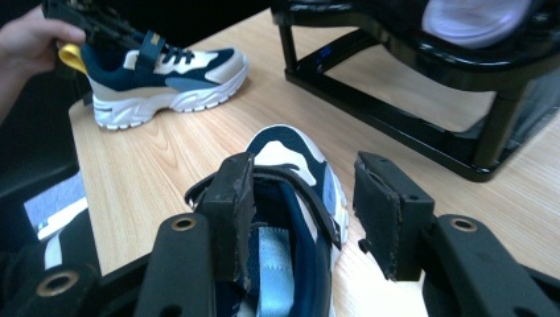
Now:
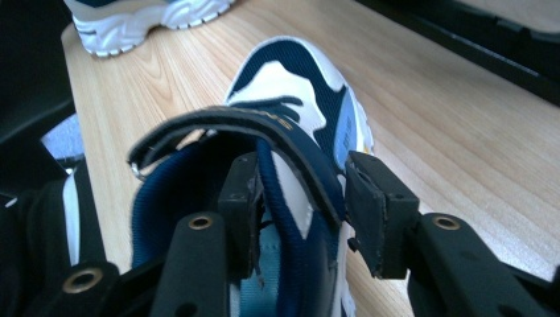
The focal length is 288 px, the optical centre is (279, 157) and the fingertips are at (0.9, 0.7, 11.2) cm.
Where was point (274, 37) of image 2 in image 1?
[273, 124]
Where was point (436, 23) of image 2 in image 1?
[383, 120]
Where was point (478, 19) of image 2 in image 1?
[410, 119]
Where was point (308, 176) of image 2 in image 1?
[313, 207]
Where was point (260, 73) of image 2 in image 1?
[266, 147]
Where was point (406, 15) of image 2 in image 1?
[363, 114]
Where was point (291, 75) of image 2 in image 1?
[288, 150]
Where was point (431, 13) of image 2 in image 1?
[380, 114]
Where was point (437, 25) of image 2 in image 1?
[384, 122]
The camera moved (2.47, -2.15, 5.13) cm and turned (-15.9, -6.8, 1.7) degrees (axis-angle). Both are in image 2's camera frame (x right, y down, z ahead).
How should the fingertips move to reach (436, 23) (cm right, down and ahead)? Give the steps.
Match in image 1: (383, 120)
Lens distortion: small
Without the rotation = (383, 120) rotated by (15.9, 6.8, -1.7) degrees = (432, 24)
Parallax in x = 432 - 436 = -4 px, too small to triangulate
Estimated depth ≈ 19.6 cm
Right of the camera ≈ 10.8 cm
Down from the camera ≈ -9.3 cm
Offset = (right, down, depth) - fingertips = (10.8, -9.3, 19.6) - (0.9, 0.7, 11.2) = (9.9, -10.0, 8.4) cm
Between the fingers? no
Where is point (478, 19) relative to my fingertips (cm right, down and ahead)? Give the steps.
Match in image 1: (410, 119)
Lens distortion: small, but the point shifts too little to triangulate reliably
Estimated depth ≈ 18.5 cm
Right of the camera ≈ 13.0 cm
Down from the camera ≈ -9.0 cm
Offset = (right, down, depth) - fingertips = (13.0, -9.0, 18.5) - (0.9, 0.7, 11.2) = (12.1, -9.7, 7.3) cm
Between the fingers? no
